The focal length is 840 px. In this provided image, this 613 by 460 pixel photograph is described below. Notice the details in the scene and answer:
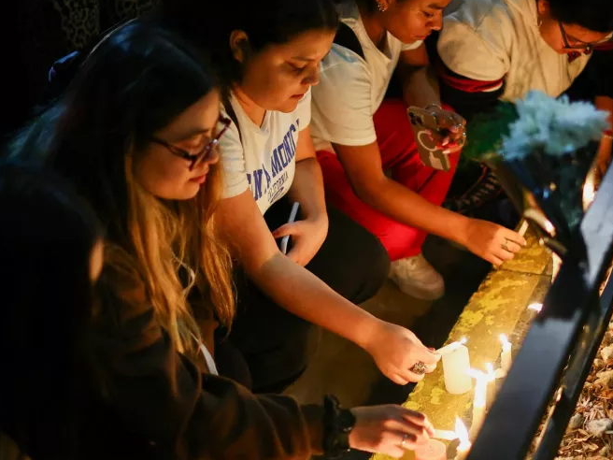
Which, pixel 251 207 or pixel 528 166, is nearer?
pixel 528 166

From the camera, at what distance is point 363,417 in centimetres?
188

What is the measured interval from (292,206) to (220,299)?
56 cm

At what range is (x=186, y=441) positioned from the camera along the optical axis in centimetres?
185

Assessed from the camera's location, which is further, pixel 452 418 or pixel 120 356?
pixel 452 418

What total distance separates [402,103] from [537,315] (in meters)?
1.89

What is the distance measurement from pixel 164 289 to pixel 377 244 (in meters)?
1.13

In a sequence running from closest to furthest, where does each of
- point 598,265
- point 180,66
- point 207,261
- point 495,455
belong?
1. point 495,455
2. point 598,265
3. point 180,66
4. point 207,261

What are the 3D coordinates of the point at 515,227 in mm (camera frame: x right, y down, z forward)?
(841, -9, 3333)

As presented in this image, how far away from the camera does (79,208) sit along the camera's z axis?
141 centimetres

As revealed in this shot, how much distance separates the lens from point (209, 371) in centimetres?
219

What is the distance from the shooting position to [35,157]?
170 cm

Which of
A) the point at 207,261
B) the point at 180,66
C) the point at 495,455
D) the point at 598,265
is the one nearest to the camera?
the point at 495,455

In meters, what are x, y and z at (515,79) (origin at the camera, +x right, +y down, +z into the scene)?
(0.77, -0.56, 3.06)

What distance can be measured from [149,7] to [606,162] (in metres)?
1.98

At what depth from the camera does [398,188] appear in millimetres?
2903

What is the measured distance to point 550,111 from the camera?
5.54ft

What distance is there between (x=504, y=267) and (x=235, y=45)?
1.34 metres

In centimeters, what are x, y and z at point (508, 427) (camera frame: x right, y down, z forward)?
(29, 29, 120)

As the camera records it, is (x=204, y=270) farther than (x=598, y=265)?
Yes

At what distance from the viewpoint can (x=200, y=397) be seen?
1852 millimetres

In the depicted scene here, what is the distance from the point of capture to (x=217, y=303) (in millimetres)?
2312

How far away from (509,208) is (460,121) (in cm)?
74
